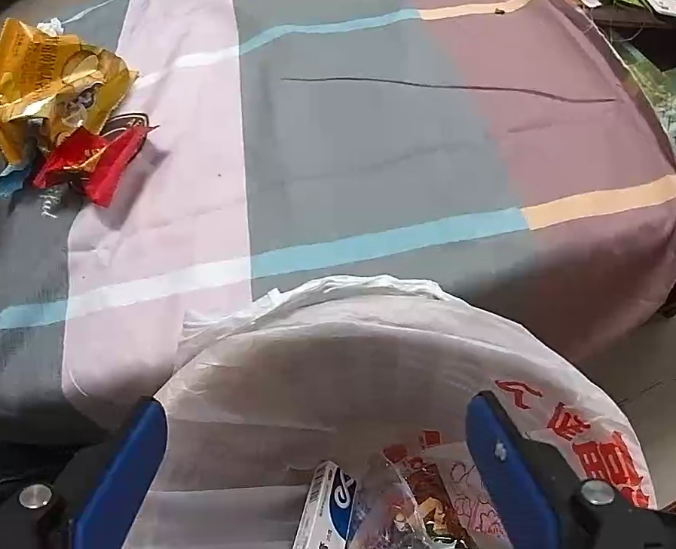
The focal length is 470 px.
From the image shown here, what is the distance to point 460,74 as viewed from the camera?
299 mm

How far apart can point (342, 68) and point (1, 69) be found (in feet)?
0.904

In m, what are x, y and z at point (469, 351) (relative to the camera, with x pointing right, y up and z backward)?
(0.064, -0.037, -0.216)

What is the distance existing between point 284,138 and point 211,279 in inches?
4.18

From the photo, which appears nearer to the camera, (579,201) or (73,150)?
(579,201)

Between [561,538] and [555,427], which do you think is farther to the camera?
[555,427]

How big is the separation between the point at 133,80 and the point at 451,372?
0.350 meters

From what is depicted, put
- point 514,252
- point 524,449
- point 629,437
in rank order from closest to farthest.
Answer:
point 524,449
point 629,437
point 514,252

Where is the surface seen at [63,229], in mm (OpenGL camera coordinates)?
(-200, 34, -295)

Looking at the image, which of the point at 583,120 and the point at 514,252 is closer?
the point at 514,252

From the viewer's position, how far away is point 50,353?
25.3 centimetres

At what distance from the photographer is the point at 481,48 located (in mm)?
308

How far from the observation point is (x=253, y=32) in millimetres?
356

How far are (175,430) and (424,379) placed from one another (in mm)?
139

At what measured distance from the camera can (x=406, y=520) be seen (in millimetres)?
302

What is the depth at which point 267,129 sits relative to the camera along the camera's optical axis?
0.301 m

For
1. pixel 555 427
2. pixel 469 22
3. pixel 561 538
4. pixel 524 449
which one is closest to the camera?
pixel 561 538

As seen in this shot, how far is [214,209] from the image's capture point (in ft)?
0.914

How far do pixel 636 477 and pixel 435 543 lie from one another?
165 millimetres

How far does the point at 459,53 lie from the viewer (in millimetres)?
309

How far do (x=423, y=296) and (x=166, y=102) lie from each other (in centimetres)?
25.3

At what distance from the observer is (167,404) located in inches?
8.66

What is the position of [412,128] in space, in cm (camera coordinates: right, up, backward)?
(4.8, 9.3, -28.3)
